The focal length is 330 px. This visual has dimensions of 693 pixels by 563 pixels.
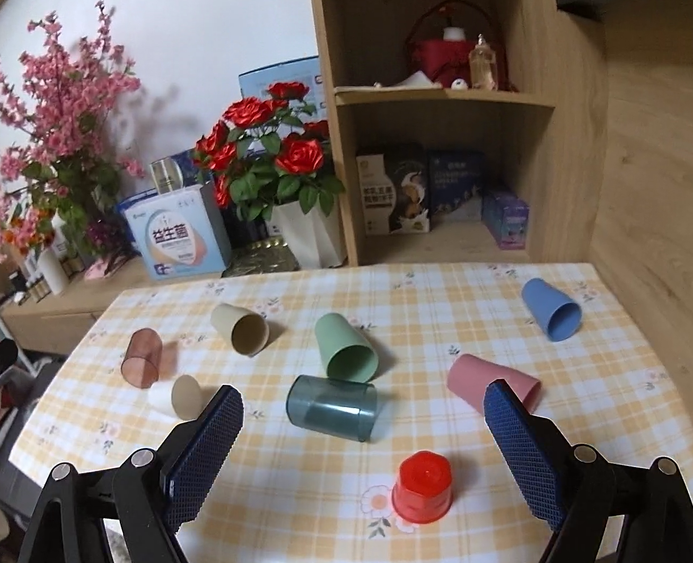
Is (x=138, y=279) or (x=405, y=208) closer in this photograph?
(x=405, y=208)

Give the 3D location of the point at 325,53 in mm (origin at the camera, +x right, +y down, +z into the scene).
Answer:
(-41, -395, 466)

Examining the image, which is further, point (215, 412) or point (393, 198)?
point (393, 198)

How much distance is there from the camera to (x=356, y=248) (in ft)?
2.24

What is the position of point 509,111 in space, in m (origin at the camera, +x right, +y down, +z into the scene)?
(0.411, -0.445, 0.686)

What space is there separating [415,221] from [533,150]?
1.185ft

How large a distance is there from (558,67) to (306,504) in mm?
787

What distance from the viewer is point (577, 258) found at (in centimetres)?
61.0

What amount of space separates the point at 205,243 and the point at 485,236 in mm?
734

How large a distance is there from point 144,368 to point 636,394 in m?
0.77

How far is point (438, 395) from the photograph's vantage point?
398 millimetres

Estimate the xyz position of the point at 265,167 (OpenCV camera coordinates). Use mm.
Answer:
(-147, -206, 555)

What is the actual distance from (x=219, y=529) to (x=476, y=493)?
28.8cm

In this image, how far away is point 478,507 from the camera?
26.0cm

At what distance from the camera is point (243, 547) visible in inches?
9.84

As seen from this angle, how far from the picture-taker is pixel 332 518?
27.7 cm

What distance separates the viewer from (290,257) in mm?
842

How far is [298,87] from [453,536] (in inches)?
28.64

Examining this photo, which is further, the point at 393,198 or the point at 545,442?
the point at 393,198

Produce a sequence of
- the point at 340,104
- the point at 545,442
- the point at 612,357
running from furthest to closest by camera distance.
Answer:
the point at 340,104, the point at 612,357, the point at 545,442

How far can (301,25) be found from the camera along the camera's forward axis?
71.0 cm

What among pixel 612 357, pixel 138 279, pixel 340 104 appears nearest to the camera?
pixel 612 357

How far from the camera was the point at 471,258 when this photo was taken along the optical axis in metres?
0.72
